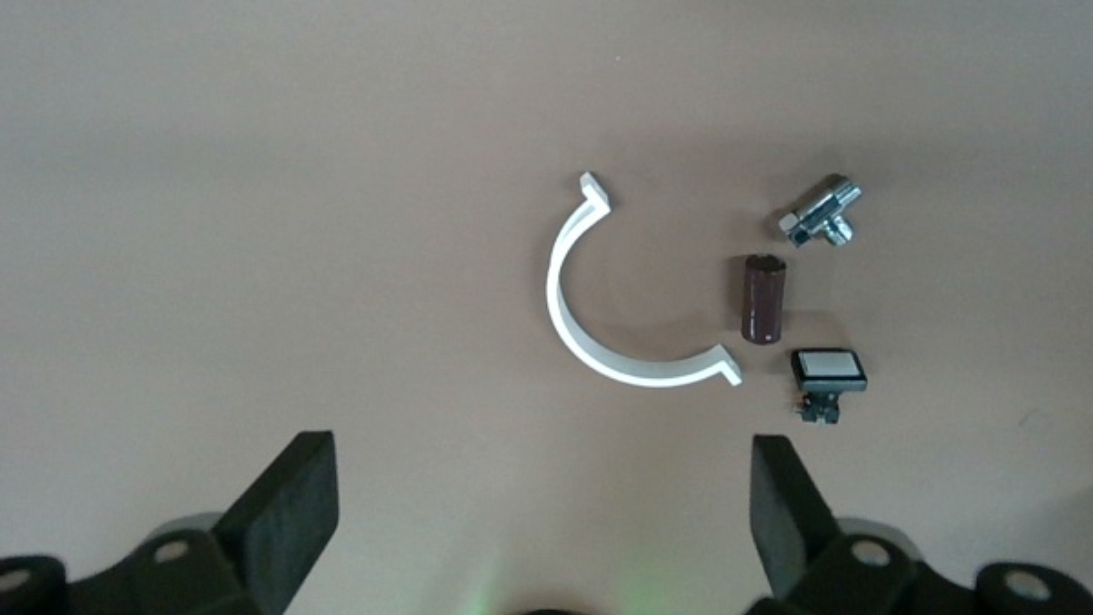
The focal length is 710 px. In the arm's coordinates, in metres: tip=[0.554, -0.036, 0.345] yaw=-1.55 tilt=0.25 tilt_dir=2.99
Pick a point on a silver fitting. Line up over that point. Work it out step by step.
Silver fitting: at (819, 217)
Going straight down, the gripper lands at: (593, 133)
Error right in the picture ≈ 0.158 m
Error up in the picture ≈ -0.057 m
Picture right, in the arm's axes = (cos(yaw), sin(yaw)) = (cos(-1.55), sin(-1.55)) = (0.021, -1.000)
Picture up, in the arm's axes = (-sin(yaw), cos(yaw)) = (1.000, 0.021)
Move = error right × picture right + error up × picture up = 0.158 × (0.021, -1.000) + (-0.057) × (1.000, 0.021) = (-0.054, -0.159) m
New position = tip + move = (0.554, -0.036) + (-0.054, -0.159) = (0.500, -0.195) m
Distance to move = √((-0.054)² + (-0.159)²) = 0.168 m
Lined up to begin with (within 0.02 m)? 0.168 ≥ 0.02, so no
